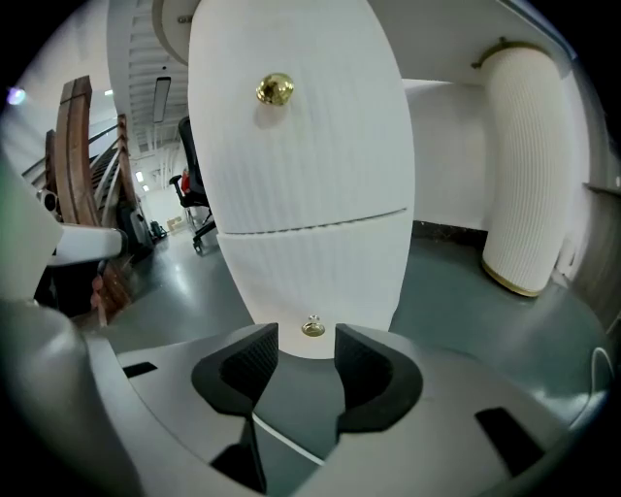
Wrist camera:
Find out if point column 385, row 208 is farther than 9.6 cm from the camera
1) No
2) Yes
2
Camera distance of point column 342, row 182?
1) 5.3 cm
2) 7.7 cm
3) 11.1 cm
3
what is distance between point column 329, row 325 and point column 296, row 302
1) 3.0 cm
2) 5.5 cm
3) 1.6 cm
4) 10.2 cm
2
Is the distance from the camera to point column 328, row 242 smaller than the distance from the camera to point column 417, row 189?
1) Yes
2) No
1
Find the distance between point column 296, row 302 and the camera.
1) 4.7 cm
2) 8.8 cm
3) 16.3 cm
3
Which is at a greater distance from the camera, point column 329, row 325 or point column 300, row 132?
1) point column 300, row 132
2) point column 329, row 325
2
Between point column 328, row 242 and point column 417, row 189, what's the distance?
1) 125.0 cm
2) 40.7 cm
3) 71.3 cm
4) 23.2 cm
3
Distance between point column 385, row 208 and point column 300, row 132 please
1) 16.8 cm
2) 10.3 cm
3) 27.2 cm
2
